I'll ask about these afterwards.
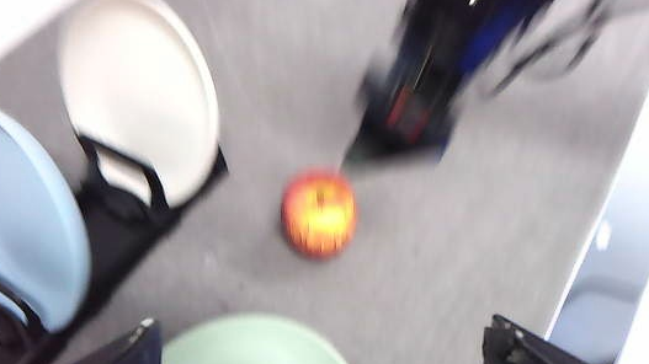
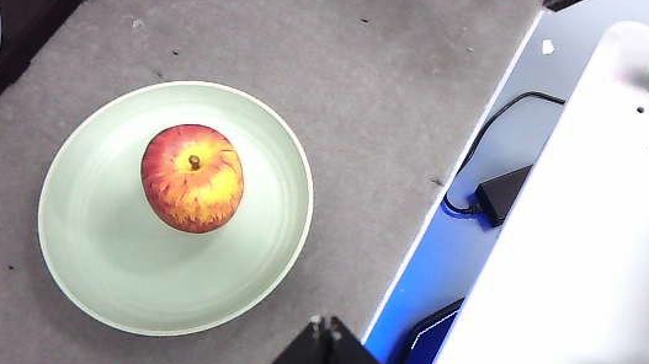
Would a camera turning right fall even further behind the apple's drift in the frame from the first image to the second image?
Yes
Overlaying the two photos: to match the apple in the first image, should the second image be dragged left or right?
Right
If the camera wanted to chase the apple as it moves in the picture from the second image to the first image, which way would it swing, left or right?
Right
